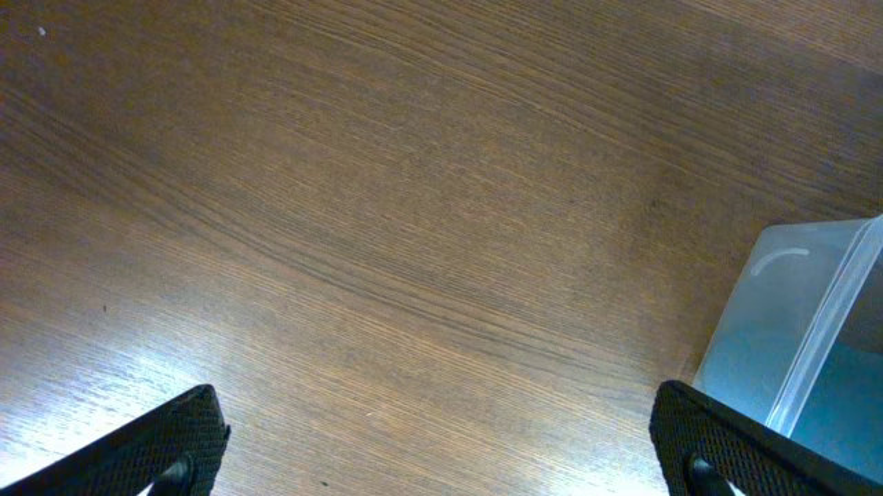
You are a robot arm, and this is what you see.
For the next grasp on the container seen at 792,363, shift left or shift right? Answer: Right, no doubt.
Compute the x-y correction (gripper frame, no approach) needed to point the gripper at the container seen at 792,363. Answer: You'd move 16.5 cm to the right and 6.7 cm down.
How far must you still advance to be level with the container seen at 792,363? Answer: Still 9.3 cm.
